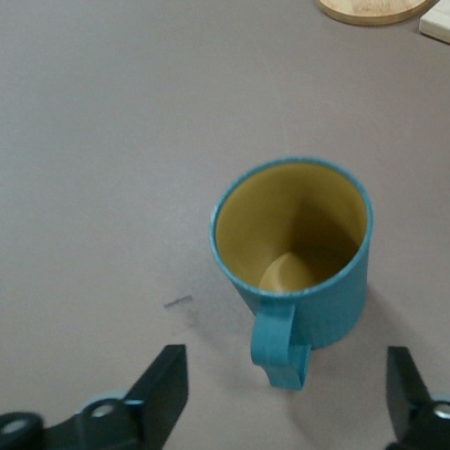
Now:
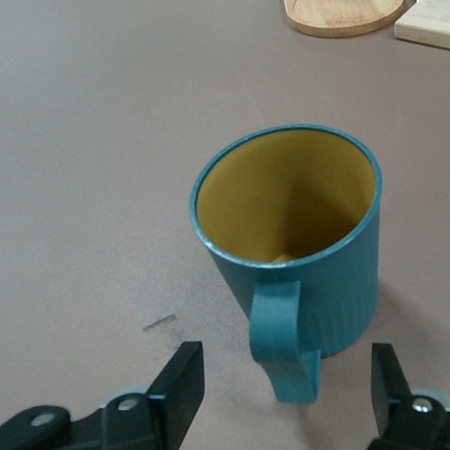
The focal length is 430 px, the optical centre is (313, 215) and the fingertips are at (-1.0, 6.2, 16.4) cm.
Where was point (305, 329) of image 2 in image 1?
[298, 331]
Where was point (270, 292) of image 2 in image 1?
[270, 312]
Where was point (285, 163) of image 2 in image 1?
[294, 186]
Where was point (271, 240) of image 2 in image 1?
[278, 241]
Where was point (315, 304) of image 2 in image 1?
[307, 317]
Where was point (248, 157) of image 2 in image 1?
[262, 182]
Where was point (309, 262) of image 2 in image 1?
[302, 295]
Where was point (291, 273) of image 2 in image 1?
[288, 300]
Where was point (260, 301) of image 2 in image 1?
[261, 318]
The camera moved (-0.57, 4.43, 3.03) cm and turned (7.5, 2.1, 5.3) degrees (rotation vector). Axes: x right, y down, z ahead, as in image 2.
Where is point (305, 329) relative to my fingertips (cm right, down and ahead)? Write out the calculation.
Same point in image 1: (298, 331)
Lens distortion: small
Corrected for the turn = (298, 331) rotated by (-7.5, -2.1, -5.3) degrees = (295, 396)
Disparity in y = 396 - 329 = 67 px
Pixels from centre = 396 - 215 = 181 px
Depth = (focal length × move down - pixels from centre × move ahead) / disparity = (430 × 4.43 - 181 × 3.03) / 67 = (1904.9 - 548.43) / 67 = 1356.47 / 67 = 20.2 cm
Right of the camera = (x - centre x) × depth / focal length = (305 - 313) × 20.2 / 430 = -0.4 cm
Down from the camera = (y - centre y) × depth / focal length = (329 - 215) × 20.2 / 430 = 5.4 cm
From the fingertips = (right, down, depth) - fingertips = (-0.4, 5.4, 20.2) - (-1.0, 6.2, 16.4) = (0.6, -0.8, 3.8) cm
Would the fingertips close on that exact spot? no
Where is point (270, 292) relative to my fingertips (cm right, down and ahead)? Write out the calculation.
Same point in image 1: (270, 312)
Lens distortion: small
Corrected for the turn = (270, 312) rotated by (-7.5, -2.1, -5.3) degrees = (264, 378)
Disparity in y = 378 - 292 = 86 px
Pixels from centre = 378 - 215 = 163 px
Depth = (focal length × move down - pixels from centre × move ahead) / disparity = (430 × 4.43 - 163 × 3.03) / 86 = (1904.9 - 493.89) / 86 = 1411.01 / 86 = 16.4 cm
Right of the camera = (x - centre x) × depth / focal length = (270 - 313) × 16.4 / 430 = -1.6 cm
Down from the camera = (y - centre y) × depth / focal length = (292 - 215) × 16.4 / 430 = 2.9 cm
From the fingertips = (right, down, depth) - fingertips = (-1.6, 2.9, 16.4) - (-1.0, 6.2, 16.4) = (-0.6, -3.3, 0.0) cm
Would the fingertips close on that exact spot? no
